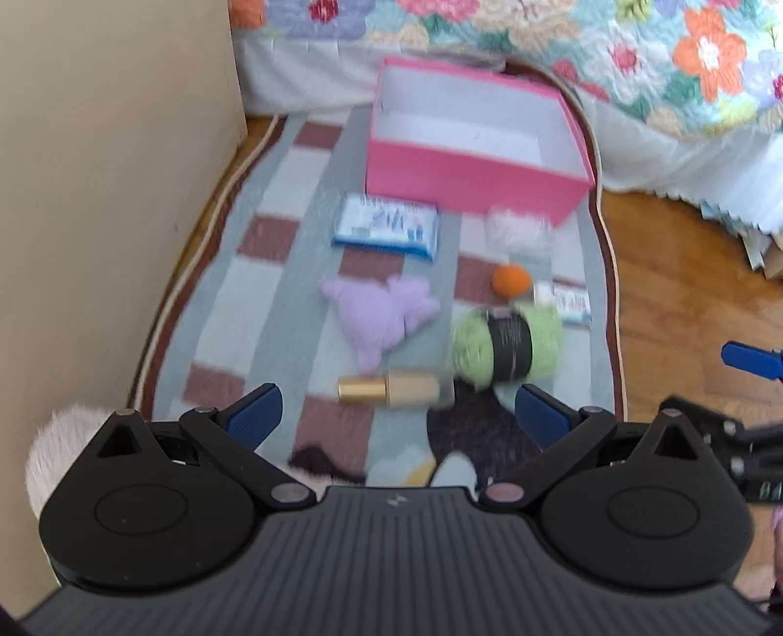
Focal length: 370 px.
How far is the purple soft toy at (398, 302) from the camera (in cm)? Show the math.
True span ≈ 10.3 cm
Opposite edges: (341, 330), (430, 288)
Apparent span = sqrt((430 - 341)^2 + (330 - 288)^2) = 98 px
Distance = focal length * true span / apparent span = 370 * 10.3 / 98 = 38.9 cm
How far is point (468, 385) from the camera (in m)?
0.373
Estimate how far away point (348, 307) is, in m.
0.362
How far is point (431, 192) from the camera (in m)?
0.440
